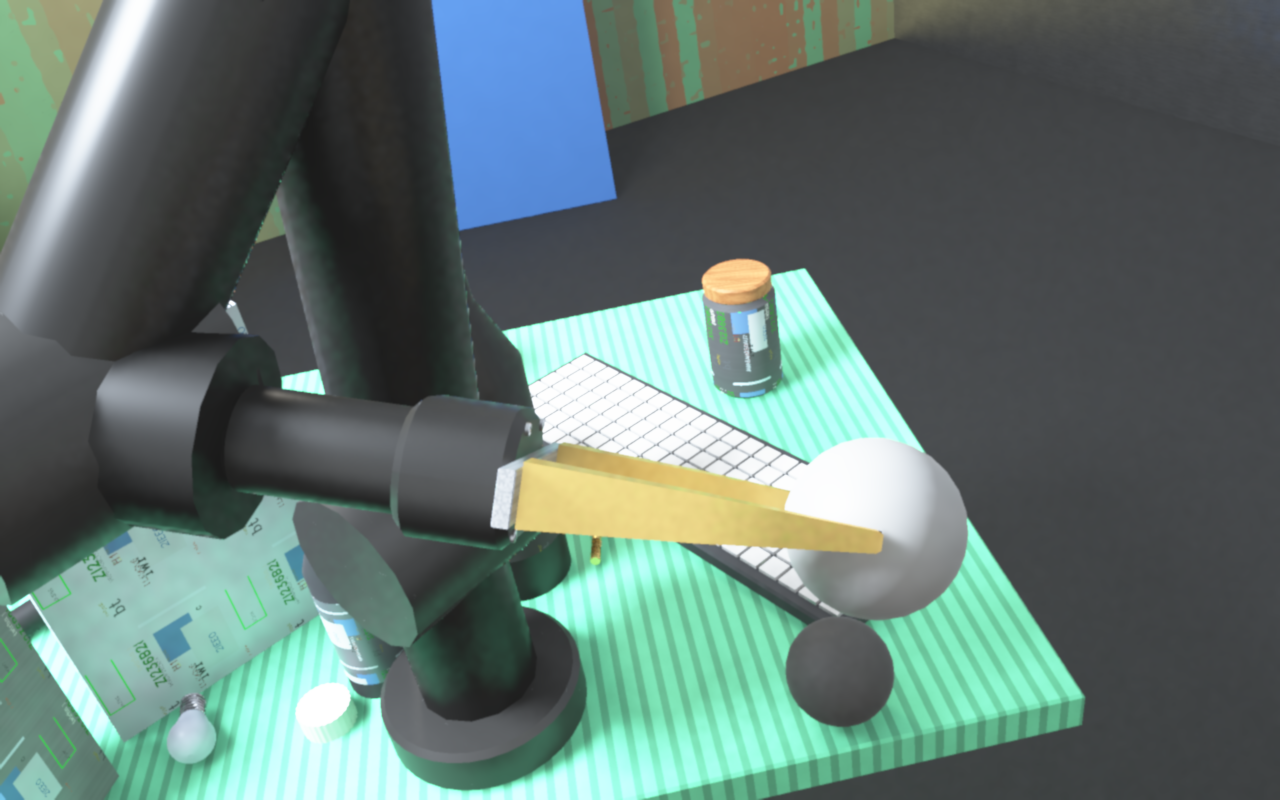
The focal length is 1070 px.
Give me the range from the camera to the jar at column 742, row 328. ~37.0 inches
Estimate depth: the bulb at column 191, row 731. ~28.1 inches
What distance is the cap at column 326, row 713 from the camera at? ~28.5 inches
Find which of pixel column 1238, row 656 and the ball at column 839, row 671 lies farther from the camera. pixel column 1238, row 656
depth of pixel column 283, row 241 ~129.4 inches
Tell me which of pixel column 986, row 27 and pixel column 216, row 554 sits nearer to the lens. pixel column 216, row 554
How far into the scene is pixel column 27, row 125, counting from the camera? ~113.9 inches
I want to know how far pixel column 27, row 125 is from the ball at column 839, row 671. ~118.3 inches
